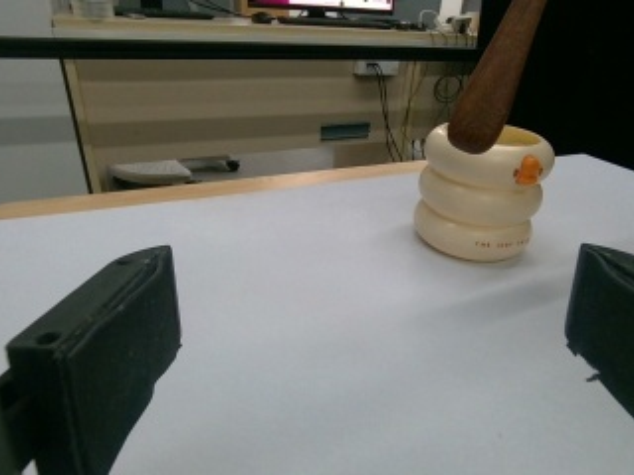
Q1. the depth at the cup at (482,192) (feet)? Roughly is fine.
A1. Around 1 ft

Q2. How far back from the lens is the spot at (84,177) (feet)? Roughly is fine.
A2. Around 4 ft

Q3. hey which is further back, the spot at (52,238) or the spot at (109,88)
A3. The spot at (109,88)

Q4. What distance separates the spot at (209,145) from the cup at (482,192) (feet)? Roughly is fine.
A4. Around 4 ft

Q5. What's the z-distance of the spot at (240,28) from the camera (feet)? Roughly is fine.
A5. Around 4 ft

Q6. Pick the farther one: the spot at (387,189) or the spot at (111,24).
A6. The spot at (111,24)

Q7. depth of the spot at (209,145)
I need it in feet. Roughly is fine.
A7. Around 5 ft

